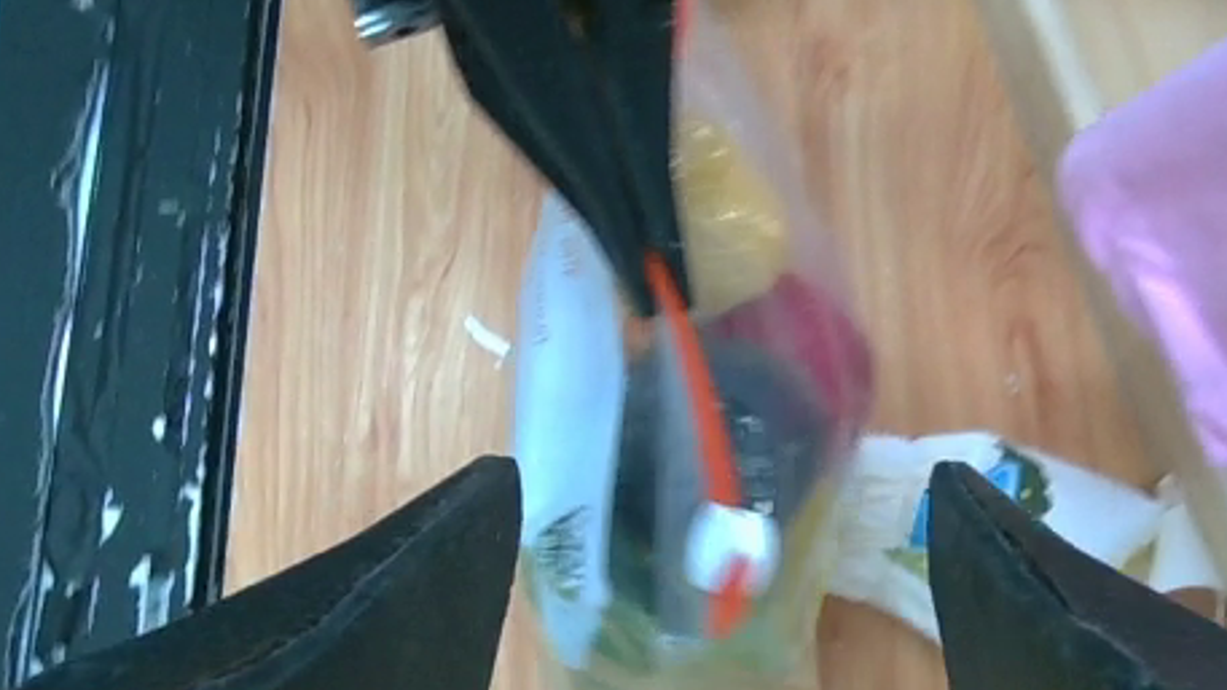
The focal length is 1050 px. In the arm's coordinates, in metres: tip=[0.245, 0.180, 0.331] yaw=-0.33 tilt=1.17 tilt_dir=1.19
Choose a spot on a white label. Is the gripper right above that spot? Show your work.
White label: at (567, 312)
Spot straight below the gripper: (692, 547)
Gap right in the picture ≈ -0.031 m
Gap up in the picture ≈ 0.062 m
Picture right, in the arm's axes = (cos(yaw), sin(yaw)) = (cos(-0.33), sin(-0.33)) = (0.946, -0.324)
Picture up, in the arm's axes = (-sin(yaw), cos(yaw)) = (0.324, 0.946)
Move = gap right × picture right + gap up × picture up = -0.031 × (0.946, -0.324) + 0.062 × (0.324, 0.946) = (-0.009, 0.069) m
Target = tip + move = (0.245, 0.180) + (-0.009, 0.069) = (0.236, 0.249) m
Distance to move = √((-0.009)² + 0.069²) = 0.070 m
Lined up (within 0.02 m)? 0.070 ≥ 0.02, so no
